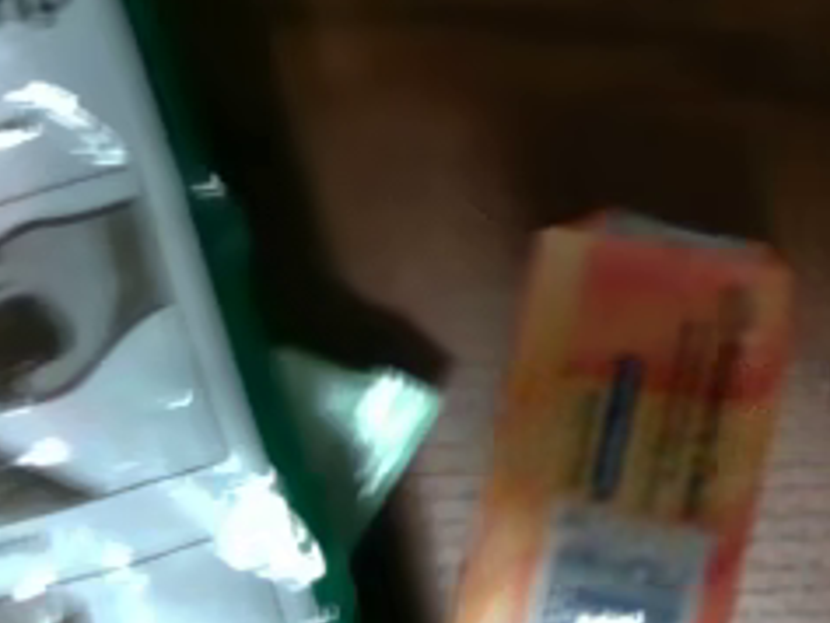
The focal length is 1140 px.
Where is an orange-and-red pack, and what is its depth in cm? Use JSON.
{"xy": [653, 341], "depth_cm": 10.9}
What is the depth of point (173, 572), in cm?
14.5
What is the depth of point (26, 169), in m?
0.14
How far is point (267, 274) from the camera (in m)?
0.17
